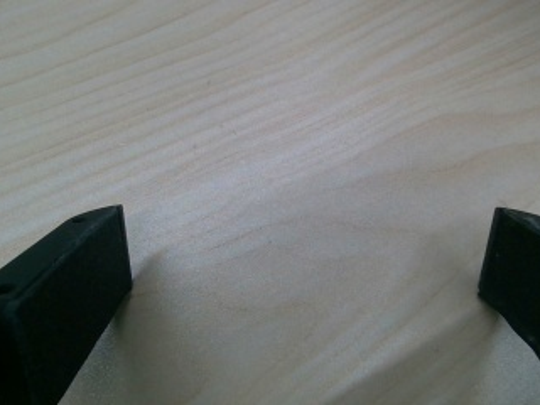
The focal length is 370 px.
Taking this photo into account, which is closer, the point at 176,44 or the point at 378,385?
the point at 378,385

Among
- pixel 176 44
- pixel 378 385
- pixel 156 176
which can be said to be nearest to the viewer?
pixel 378 385

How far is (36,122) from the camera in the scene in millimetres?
126

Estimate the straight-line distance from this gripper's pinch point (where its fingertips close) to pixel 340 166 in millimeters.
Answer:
22

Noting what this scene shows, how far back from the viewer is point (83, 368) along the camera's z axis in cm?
9.2

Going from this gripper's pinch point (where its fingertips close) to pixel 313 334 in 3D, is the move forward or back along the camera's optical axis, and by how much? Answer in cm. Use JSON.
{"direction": "back", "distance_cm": 2.0}

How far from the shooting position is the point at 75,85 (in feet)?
0.435

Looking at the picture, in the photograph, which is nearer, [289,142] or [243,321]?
[243,321]

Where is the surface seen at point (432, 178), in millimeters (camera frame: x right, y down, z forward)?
(50, -8, 112)

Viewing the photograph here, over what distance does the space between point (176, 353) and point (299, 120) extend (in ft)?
0.263

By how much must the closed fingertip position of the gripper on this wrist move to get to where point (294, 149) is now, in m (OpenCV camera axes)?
(-0.002, -0.025, 0.005)

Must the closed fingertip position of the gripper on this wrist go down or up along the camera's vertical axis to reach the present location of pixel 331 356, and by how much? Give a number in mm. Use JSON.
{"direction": "down", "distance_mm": 31}

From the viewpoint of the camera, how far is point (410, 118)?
12.2 centimetres

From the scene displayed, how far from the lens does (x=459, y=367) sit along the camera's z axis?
0.089 meters

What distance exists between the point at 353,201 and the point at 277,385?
0.179 feet

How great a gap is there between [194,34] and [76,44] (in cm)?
4.6

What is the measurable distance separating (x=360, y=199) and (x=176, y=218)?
0.181 ft

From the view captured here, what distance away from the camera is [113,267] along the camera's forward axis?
8.1 centimetres

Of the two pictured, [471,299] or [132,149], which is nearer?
[471,299]

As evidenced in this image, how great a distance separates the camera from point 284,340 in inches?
3.68

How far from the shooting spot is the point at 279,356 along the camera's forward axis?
9.2 cm

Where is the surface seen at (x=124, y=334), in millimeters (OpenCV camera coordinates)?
(-38, 35, 95)

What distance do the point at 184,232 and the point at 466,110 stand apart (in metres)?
0.101

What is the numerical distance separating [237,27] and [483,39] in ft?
0.310

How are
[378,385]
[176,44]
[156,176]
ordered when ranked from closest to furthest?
[378,385] → [156,176] → [176,44]

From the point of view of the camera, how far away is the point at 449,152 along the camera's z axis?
0.116 meters

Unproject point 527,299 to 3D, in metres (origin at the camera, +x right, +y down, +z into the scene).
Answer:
(0.051, 0.019, 0.072)
